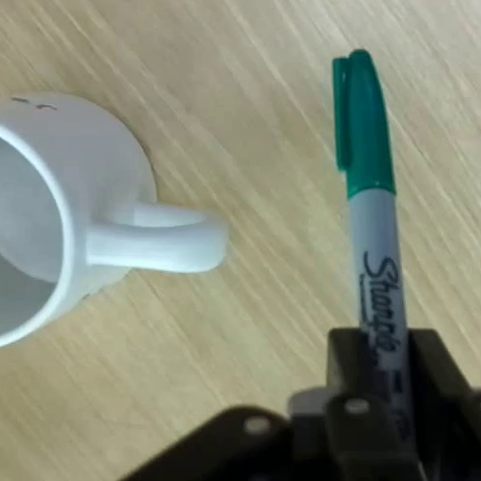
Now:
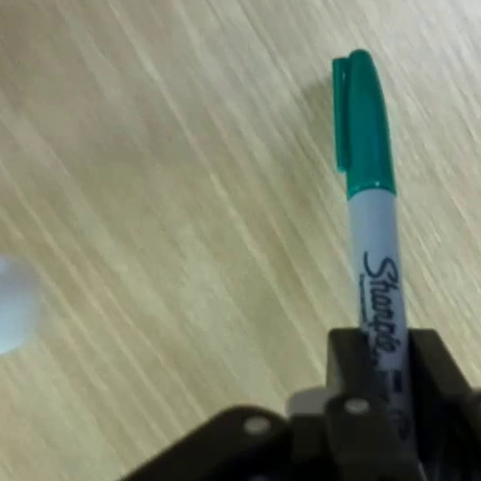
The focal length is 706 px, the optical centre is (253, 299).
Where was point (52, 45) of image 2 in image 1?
[211, 67]
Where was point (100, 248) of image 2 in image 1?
[250, 202]
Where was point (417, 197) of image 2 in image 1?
[470, 149]
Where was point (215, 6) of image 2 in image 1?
[320, 28]
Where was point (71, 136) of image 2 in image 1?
[227, 127]
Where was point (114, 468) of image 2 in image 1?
[267, 352]
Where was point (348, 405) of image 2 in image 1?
on the gripper
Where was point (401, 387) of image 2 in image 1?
on the gripper
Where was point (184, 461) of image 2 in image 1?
on the gripper
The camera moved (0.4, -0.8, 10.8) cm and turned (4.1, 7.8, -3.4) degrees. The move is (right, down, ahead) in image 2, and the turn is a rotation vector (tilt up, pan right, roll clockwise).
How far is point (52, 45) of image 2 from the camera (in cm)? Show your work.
Match in image 1: (211, 67)
Lens distortion: small
Corrected for the turn = (211, 67) rotated by (-4.1, -7.8, 3.4) degrees = (127, 114)
Disparity in x = 127 - 52 = 75 px
Pixels from centre = 127 - 253 = -126 px
Depth = (focal length · move right - pixels from centre · move ahead) / disparity = (706 · 0.4 - (-126) · 10.8) / 75 = (282.4 - (-1360.8)) / 75 = 1643.2 / 75 = 21.9 cm
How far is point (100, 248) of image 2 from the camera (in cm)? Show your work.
Match in image 1: (250, 202)
Lens distortion: small
Corrected for the turn = (250, 202) rotated by (-4.1, -7.8, 3.4) degrees = (158, 250)
Disparity in x = 158 - 100 = 58 px
Pixels from centre = 158 - 253 = -95 px
Depth = (focal length · move right - pixels from centre · move ahead) / disparity = (706 · 0.4 - (-95) · 10.8) / 58 = (282.4 - (-1026)) / 58 = 1308.4 / 58 = 22.6 cm
